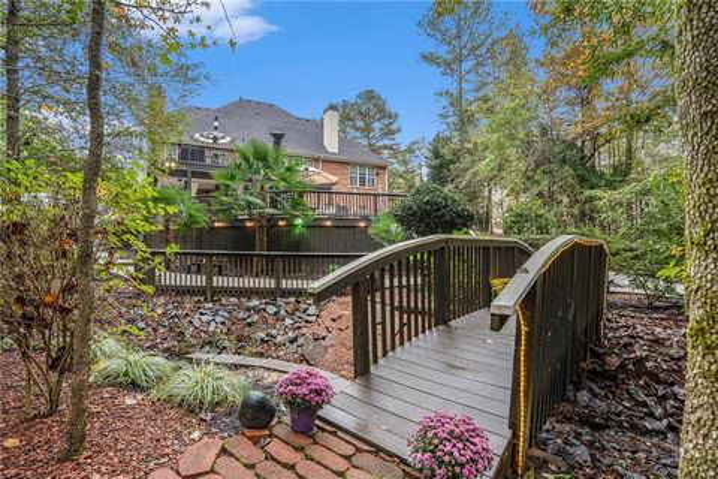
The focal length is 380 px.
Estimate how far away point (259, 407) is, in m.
2.391
